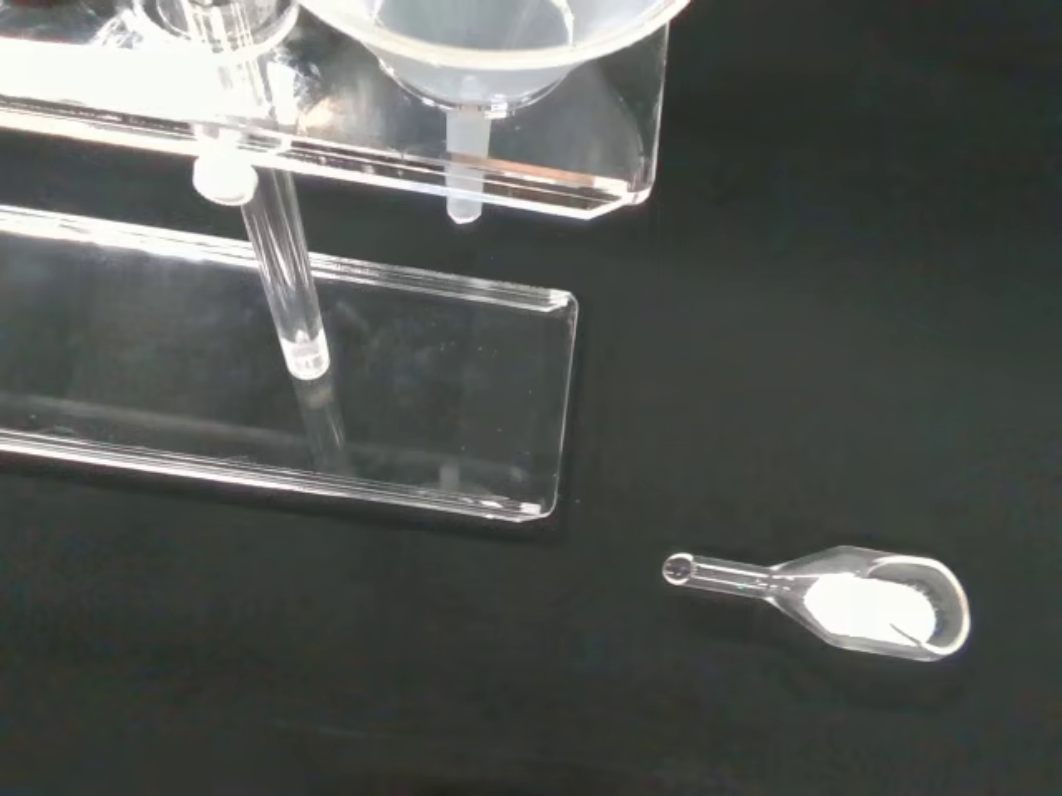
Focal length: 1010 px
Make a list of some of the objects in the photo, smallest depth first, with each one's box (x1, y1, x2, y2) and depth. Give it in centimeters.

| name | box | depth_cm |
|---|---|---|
| white plastic funnel | [304, 0, 689, 222] | 17.8 |
| clear glass tube | [242, 169, 330, 380] | 28.5 |
| glass scoop with powder | [664, 547, 971, 662] | 36.3 |
| clear acrylic rack | [0, 0, 687, 522] | 38.6 |

